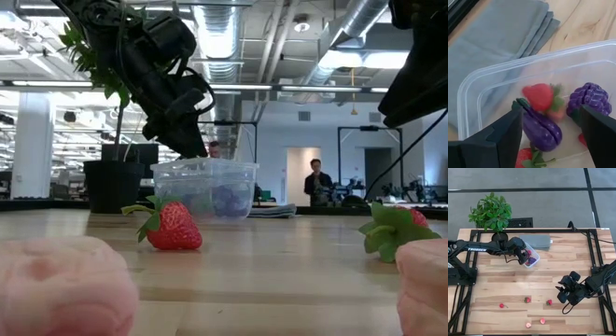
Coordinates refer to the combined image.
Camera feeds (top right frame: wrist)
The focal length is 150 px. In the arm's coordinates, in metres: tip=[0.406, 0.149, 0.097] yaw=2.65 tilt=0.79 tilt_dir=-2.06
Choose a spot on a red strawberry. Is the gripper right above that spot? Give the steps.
Red strawberry: at (538, 97)
Where the gripper would land: (545, 127)
Offset right in the image ≈ -0.008 m
Offset up in the image ≈ 0.036 m
Image right, in the arm's axes = (cos(yaw), sin(yaw)) = (cos(2.65), sin(2.65)) = (-0.882, 0.472)
Image up, in the arm's axes = (-sin(yaw), cos(yaw)) = (-0.472, -0.882)
Move = offset right × image right + offset up × image up = -0.008 × (-0.882, 0.472) + 0.036 × (-0.472, -0.882) = (-0.010, -0.036) m
Target = tip + move = (0.406, 0.149) + (-0.010, -0.036) = (0.396, 0.113) m
Length of the move = √((-0.010)² + (-0.036)²) = 0.037 m
Lined up (within 0.02 m)? 0.037 ≥ 0.02, so no
